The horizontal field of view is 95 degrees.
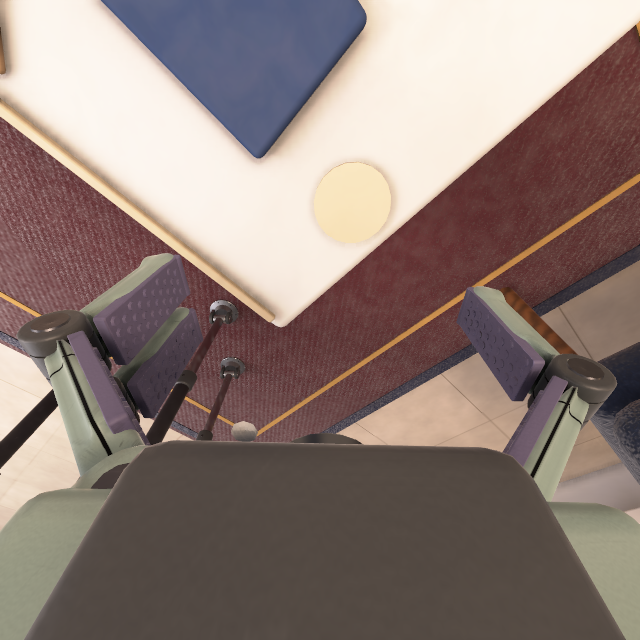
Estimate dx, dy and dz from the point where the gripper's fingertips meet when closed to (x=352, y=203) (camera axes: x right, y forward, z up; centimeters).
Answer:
(3.9, 24.7, 14.3)

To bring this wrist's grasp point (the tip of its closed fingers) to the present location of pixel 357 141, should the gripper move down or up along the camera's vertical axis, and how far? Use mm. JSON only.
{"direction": "up", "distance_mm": 203}

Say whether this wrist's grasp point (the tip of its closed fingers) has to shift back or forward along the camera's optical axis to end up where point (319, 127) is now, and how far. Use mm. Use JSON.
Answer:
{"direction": "forward", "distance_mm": 207}

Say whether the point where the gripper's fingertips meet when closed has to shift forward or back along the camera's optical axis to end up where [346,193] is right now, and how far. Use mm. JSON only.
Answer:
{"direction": "forward", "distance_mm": 240}

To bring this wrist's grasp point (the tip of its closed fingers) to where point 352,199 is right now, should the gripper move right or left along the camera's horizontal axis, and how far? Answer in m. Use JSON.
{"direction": "right", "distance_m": 0.039}

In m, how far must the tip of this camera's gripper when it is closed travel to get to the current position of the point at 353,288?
0.823

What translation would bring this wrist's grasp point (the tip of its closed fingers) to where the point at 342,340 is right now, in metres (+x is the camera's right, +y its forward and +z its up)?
(0.079, 0.931, -0.082)

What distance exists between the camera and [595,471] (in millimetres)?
1521

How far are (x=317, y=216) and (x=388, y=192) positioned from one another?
0.311ft

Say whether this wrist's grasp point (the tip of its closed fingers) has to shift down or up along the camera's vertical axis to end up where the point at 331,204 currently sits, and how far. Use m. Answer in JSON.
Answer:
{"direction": "up", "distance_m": 0.142}

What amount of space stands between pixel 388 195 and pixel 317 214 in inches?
3.68

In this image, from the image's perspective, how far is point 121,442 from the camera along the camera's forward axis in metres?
0.055

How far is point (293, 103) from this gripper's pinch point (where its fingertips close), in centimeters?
28.4

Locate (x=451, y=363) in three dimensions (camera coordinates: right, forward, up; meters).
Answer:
(0.496, 1.106, -0.164)

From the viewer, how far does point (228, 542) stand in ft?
0.057

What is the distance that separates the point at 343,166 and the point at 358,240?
0.311ft

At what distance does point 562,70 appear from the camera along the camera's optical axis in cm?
30.6

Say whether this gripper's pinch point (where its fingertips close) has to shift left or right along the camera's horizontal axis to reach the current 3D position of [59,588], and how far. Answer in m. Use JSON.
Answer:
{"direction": "left", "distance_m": 0.017}

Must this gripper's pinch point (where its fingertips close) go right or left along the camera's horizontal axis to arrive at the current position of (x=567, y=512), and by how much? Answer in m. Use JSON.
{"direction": "right", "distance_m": 0.029}

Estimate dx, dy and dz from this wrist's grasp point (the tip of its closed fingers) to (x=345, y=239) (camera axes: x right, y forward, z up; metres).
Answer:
(0.033, 0.273, 0.103)
